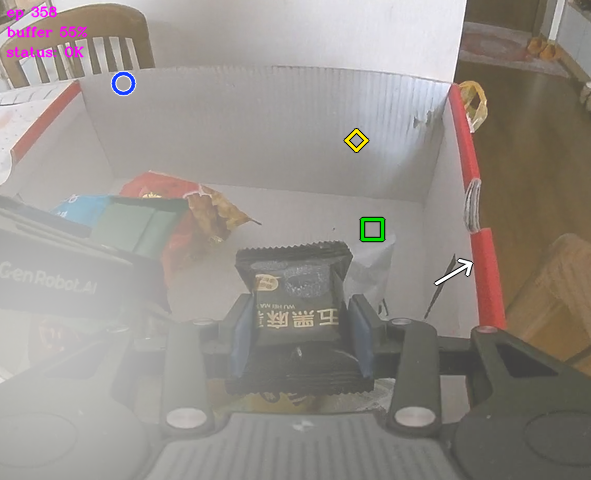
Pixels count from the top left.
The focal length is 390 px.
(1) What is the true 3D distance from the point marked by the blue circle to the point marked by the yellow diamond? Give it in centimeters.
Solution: 17.5 cm
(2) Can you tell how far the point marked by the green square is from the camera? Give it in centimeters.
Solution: 27.6 cm
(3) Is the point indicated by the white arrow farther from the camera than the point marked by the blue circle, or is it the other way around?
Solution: the point marked by the blue circle
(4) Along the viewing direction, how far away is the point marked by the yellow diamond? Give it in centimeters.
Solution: 25.7 cm
